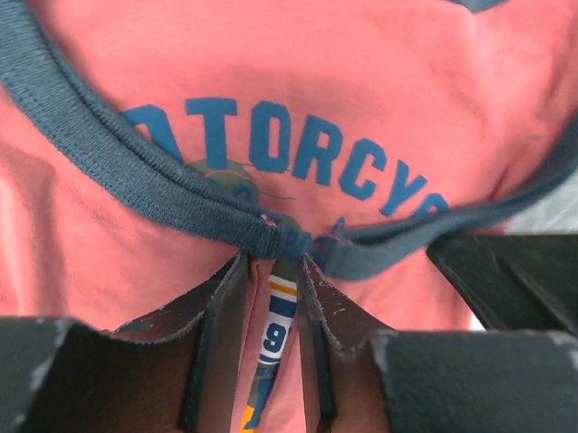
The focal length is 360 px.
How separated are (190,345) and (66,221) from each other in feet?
0.276

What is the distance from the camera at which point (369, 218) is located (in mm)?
170

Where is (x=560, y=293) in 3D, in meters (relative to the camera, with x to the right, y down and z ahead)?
(0.101, 0.029, 0.133)

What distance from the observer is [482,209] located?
18.6 cm

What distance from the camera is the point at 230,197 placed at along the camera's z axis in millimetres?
137

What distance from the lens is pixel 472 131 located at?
176 millimetres

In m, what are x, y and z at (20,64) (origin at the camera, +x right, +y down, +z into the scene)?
(-0.079, -0.045, 0.104)

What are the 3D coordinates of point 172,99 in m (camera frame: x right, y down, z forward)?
(-0.040, -0.041, 0.125)

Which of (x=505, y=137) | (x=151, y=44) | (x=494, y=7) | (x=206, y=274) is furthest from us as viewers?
(x=505, y=137)

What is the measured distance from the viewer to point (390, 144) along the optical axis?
0.164 meters

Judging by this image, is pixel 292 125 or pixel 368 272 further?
pixel 368 272

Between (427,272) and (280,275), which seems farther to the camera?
(427,272)

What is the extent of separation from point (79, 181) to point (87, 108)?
0.079 feet

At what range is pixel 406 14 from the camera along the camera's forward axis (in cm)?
15.0

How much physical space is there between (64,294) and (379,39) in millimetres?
156

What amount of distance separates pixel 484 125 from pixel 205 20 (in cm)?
13.8

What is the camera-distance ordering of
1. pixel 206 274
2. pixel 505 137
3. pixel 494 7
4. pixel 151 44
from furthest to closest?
pixel 505 137 > pixel 494 7 > pixel 206 274 > pixel 151 44

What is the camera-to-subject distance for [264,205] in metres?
0.148

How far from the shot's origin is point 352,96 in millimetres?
151

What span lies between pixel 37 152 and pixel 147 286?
0.189 ft

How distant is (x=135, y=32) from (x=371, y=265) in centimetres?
13.1

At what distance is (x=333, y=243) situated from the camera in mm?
158

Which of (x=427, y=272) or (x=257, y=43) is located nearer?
(x=257, y=43)
